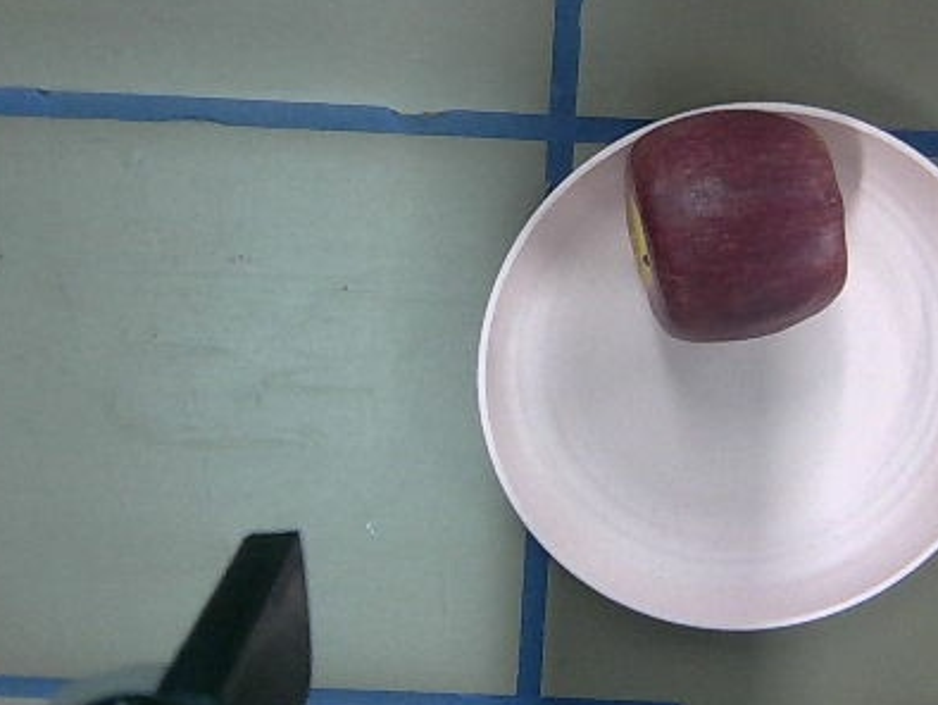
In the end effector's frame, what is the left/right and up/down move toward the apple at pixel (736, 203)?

Correction is 3.9 centimeters right and 2.6 centimeters up.

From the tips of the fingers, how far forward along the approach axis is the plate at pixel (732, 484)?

Estimated 26.7 centimeters.

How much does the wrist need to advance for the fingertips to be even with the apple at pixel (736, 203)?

Around 19.0 centimeters to go.

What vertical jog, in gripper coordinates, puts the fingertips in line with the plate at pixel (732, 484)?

Move 9.5 centimeters down.

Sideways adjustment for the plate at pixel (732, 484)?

Maybe 5.1 centimeters right.

